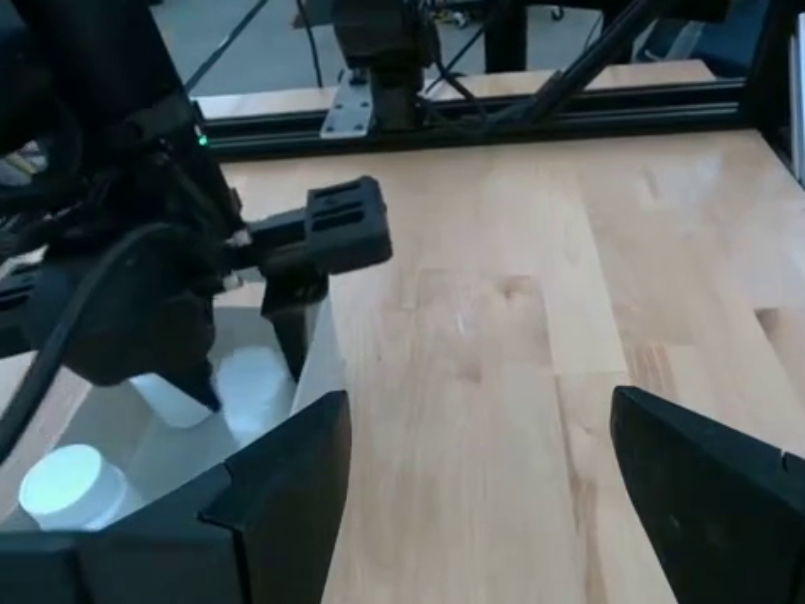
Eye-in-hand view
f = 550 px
fingertips to the white cap @ (75, 488), full move in tool frame pls
I need it in metres. Left: 0.135 m, down: 0.069 m and forward: 0.062 m
